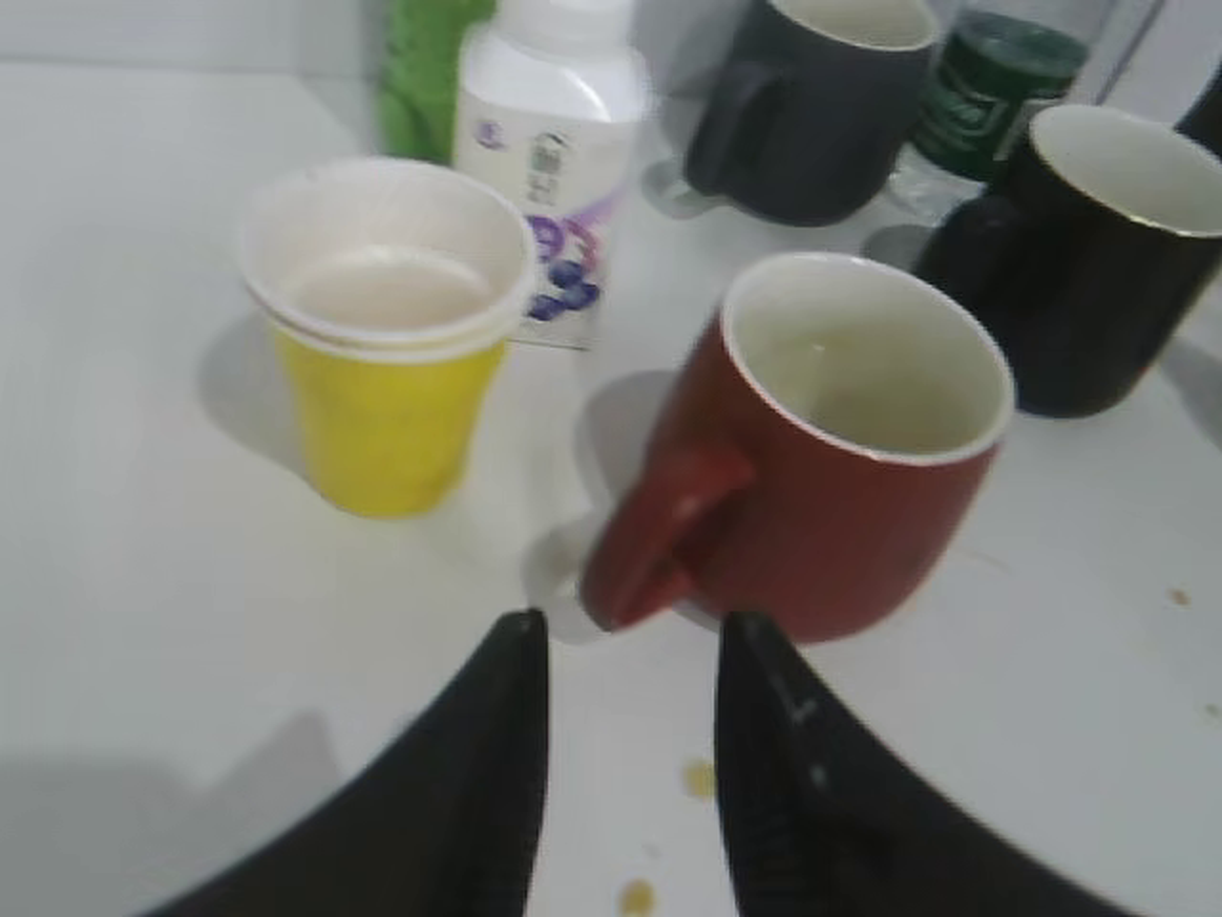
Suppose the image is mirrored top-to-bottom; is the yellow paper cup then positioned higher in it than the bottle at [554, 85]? Yes
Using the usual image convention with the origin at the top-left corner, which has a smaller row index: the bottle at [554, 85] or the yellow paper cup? The bottle
